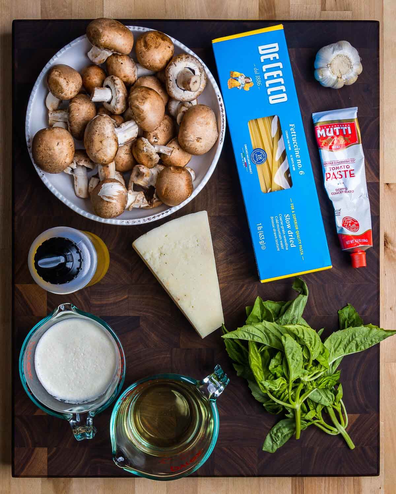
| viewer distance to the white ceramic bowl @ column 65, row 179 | 28.1 in |
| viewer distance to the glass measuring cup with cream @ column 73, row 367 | 27.4 in |
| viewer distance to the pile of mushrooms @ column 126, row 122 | 27.1 in |
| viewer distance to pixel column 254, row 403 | 29.3 in |
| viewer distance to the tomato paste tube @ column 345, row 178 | 29.2 in |
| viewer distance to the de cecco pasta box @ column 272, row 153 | 28.7 in |
